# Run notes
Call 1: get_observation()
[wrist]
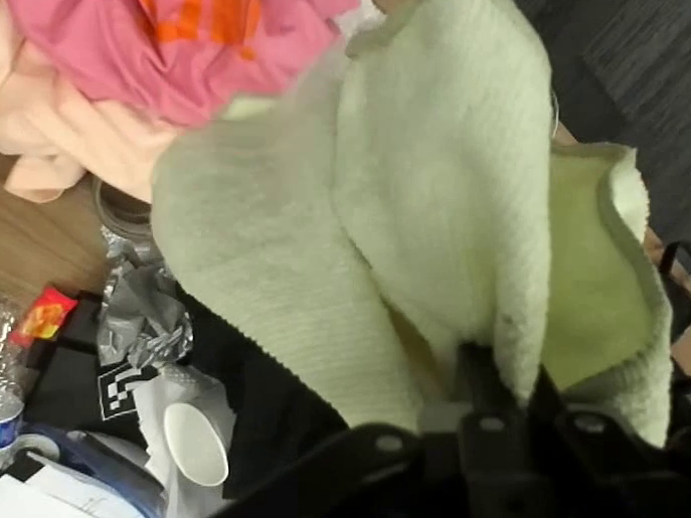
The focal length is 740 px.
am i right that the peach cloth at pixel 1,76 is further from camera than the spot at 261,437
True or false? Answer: false
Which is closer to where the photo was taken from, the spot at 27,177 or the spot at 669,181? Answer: spot at 27,177
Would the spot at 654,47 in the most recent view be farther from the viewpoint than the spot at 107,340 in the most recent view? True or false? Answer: true
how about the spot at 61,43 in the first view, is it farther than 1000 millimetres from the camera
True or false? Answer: false
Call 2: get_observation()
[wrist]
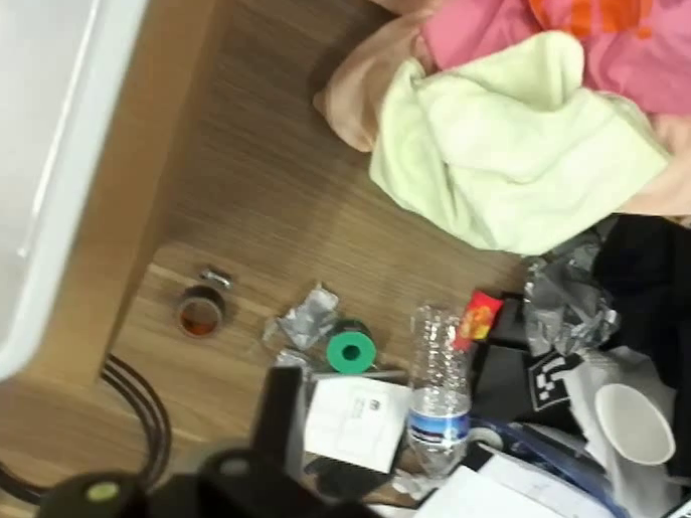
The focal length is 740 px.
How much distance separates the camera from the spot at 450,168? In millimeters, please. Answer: 631
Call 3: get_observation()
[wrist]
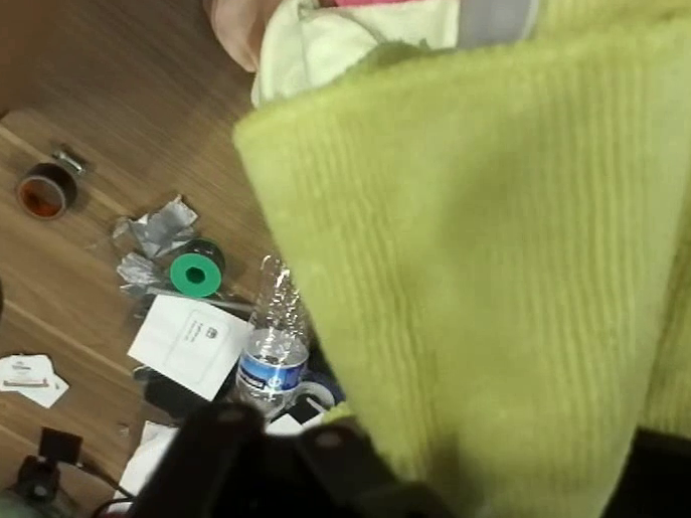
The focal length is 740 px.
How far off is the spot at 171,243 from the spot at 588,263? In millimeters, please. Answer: 635
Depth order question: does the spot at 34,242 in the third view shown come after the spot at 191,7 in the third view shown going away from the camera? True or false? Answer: true
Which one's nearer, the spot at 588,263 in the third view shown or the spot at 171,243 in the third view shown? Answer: spot at 588,263 in the third view shown
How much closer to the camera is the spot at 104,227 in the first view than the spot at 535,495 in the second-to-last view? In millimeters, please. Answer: 115
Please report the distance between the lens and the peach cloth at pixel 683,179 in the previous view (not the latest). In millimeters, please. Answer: 648
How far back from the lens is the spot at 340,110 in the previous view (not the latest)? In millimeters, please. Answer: 657
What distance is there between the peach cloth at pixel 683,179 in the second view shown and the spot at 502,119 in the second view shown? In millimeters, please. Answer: 184
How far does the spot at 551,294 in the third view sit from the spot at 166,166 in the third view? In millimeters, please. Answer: 607
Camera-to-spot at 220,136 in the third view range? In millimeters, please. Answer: 670
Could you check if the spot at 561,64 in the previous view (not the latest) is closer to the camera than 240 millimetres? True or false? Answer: false
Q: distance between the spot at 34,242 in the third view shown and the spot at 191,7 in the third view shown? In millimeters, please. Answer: 287
